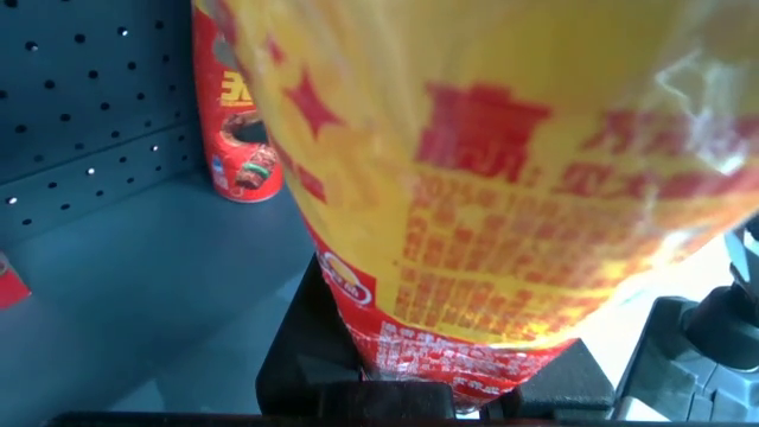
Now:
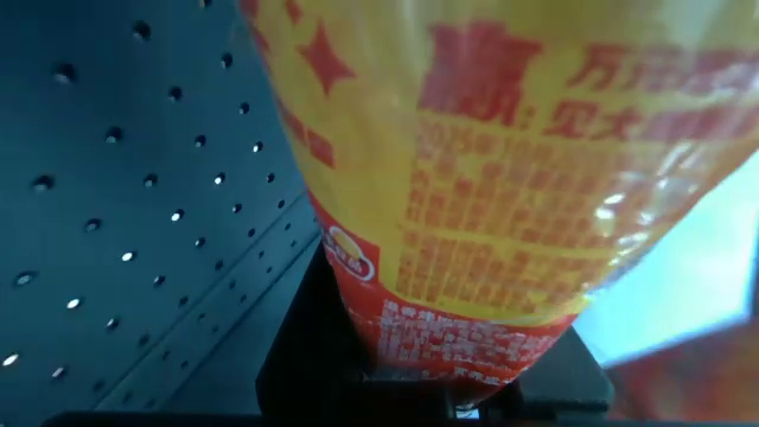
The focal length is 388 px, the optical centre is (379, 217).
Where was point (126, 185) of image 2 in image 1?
[148, 17]
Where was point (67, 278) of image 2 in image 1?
[99, 50]
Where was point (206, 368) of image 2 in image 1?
[143, 192]
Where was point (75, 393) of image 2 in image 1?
[66, 136]
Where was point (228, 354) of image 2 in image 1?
[161, 188]
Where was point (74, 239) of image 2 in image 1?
[112, 29]
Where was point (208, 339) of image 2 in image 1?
[151, 170]
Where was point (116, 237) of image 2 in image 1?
[131, 45]
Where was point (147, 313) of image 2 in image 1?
[125, 112]
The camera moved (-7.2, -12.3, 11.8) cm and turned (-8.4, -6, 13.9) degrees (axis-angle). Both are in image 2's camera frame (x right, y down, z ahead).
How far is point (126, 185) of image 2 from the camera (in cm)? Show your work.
Same point in image 1: (148, 17)
Lens distortion: small
Without the rotation = (148, 17) rotated by (8.4, 6, -13.9) degrees = (137, 15)
Shift in y = 15 - 185 = -170 px
Pixels from centre = 15 - 217 = -202 px
Depth = (focal length * move down - pixels from centre * move ahead) / shift = (388 * (-12.3) - (-202) * 11.8) / (-170) = (-4772.4 - (-2383.6)) / (-170) = -2388.8 / (-170) = 14.1 cm
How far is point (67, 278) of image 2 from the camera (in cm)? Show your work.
Same point in image 1: (99, 50)
Lens distortion: small
Without the rotation = (99, 50) rotated by (8.4, 6, -13.9) degrees = (105, 63)
Shift in y = 63 - 278 = -215 px
Pixels from centre = 63 - 217 = -154 px
Depth = (focal length * move down - pixels from centre * move ahead) / shift = (388 * (-12.3) - (-154) * 11.8) / (-215) = (-4772.4 - (-1817.2)) / (-215) = -2955.2 / (-215) = 13.7 cm
